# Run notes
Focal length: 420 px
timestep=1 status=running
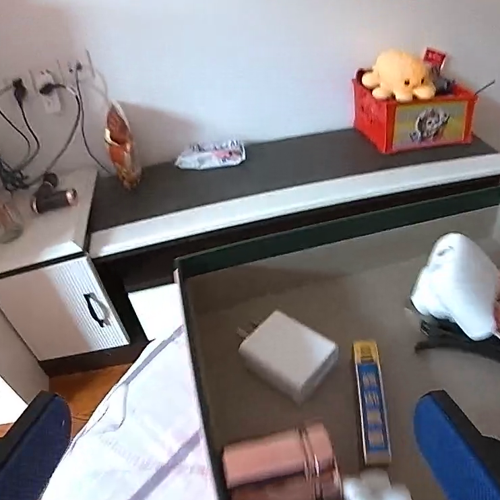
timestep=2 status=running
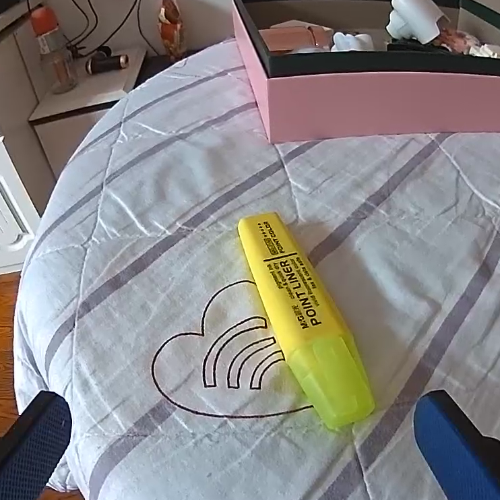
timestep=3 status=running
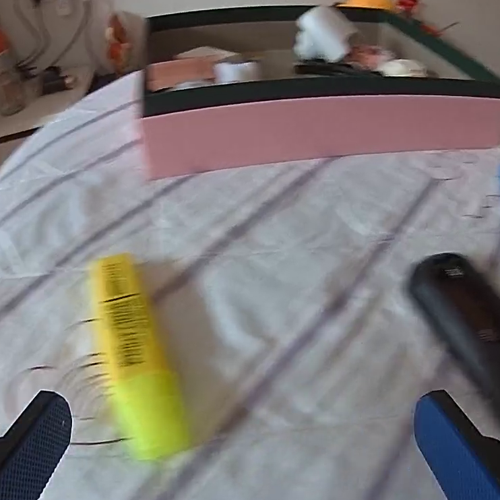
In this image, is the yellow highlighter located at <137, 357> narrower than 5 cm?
yes
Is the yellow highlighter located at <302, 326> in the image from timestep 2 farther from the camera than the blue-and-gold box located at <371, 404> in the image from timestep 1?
no
